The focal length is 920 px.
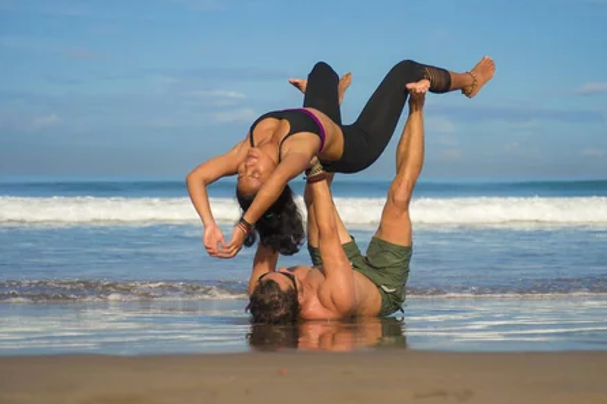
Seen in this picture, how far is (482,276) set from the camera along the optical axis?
9913 millimetres

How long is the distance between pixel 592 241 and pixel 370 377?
10874 millimetres

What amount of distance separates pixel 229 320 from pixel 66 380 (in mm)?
2864

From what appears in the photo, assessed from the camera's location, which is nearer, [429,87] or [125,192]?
[429,87]

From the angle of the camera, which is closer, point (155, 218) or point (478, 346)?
point (478, 346)

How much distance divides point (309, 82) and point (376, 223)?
37.5 feet

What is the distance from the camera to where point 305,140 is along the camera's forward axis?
21.7ft

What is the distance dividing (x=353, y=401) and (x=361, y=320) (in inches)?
125

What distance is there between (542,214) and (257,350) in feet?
53.3

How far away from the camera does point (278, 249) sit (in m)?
7.27

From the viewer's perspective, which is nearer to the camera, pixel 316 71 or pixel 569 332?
pixel 569 332

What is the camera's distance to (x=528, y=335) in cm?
582

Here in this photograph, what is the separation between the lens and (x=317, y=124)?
6876mm

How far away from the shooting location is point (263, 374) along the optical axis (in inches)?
169

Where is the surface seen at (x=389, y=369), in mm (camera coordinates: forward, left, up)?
(4398, -412, -798)

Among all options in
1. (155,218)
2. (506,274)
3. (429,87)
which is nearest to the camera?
(429,87)

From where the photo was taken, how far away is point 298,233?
23.5 feet

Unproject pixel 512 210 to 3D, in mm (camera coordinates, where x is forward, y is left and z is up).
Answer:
(20498, -4673, -183)

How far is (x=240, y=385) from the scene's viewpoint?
4.06 meters

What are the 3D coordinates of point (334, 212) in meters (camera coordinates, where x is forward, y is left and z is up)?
(6.79, -0.23, -0.08)

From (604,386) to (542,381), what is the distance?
10.7 inches

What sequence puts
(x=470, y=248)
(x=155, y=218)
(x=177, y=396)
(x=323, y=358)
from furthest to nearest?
(x=155, y=218) > (x=470, y=248) > (x=323, y=358) > (x=177, y=396)

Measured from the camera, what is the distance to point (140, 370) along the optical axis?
441 centimetres
